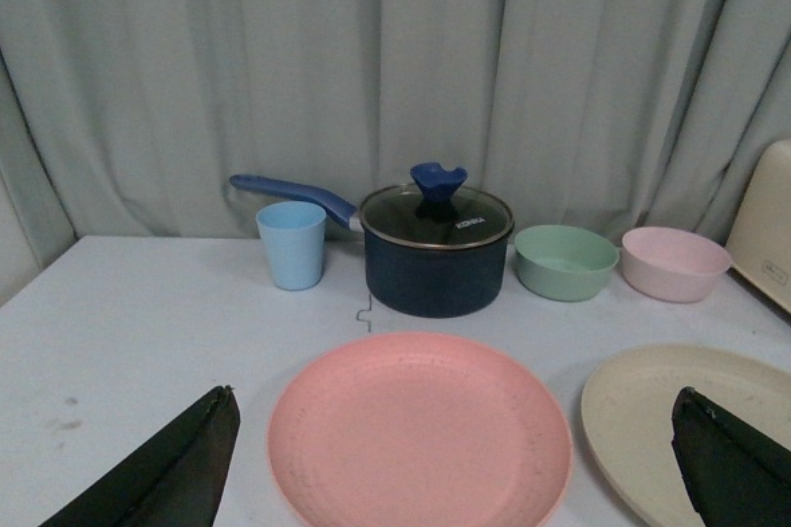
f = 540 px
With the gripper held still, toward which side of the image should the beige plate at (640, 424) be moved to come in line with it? Left
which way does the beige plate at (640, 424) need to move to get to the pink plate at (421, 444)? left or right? Left
